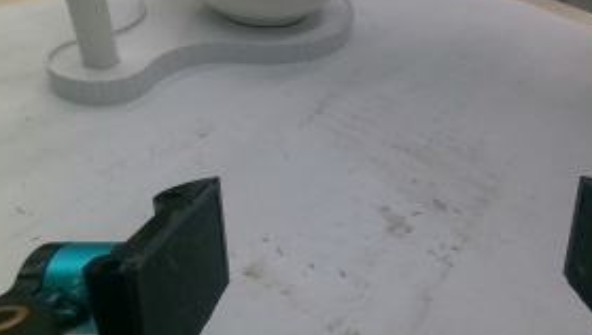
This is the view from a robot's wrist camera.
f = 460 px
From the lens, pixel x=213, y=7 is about 343 mm away.
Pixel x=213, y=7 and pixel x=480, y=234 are 241 mm apart.
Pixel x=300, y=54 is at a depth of 342 mm.
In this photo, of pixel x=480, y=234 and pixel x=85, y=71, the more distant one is pixel x=85, y=71.
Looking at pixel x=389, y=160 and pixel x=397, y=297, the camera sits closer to pixel x=397, y=297.
